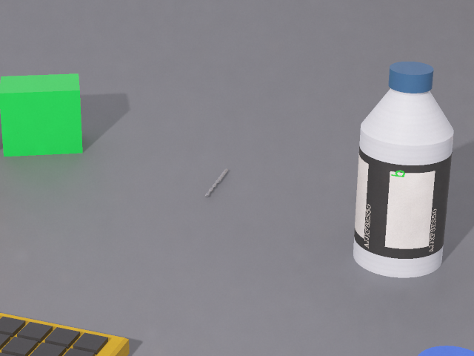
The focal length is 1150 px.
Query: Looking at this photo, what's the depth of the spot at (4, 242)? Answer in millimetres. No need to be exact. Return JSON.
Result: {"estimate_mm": 857}
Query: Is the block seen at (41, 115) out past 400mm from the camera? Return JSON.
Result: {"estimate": true}
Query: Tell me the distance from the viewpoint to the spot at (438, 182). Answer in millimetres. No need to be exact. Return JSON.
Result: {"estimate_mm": 793}
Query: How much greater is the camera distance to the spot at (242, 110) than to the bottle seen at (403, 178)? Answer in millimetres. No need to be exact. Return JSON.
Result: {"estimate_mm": 343}
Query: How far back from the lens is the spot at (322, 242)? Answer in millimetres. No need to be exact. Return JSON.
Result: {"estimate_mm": 863}
